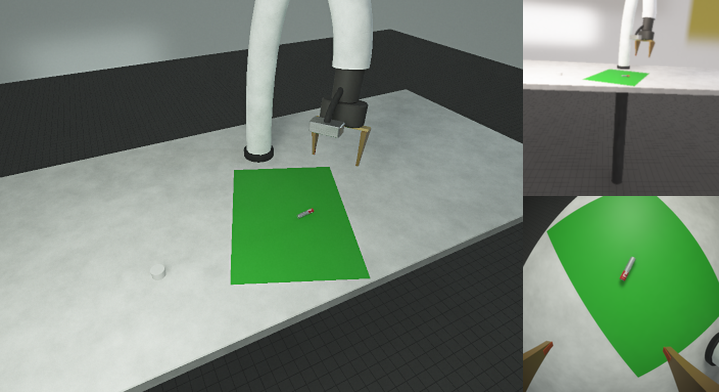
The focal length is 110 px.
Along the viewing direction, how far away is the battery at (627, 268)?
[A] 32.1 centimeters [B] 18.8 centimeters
B

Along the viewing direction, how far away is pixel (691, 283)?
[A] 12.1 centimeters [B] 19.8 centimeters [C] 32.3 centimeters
B

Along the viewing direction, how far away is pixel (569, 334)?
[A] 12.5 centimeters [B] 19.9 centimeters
B

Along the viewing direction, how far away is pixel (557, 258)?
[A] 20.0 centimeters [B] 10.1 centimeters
A

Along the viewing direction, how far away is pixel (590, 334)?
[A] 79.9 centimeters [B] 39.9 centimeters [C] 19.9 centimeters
C

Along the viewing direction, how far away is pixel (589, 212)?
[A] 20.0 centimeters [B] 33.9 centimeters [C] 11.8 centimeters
A

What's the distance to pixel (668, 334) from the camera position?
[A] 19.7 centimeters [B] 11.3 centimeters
A

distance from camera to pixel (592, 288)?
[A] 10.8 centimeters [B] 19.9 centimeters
B

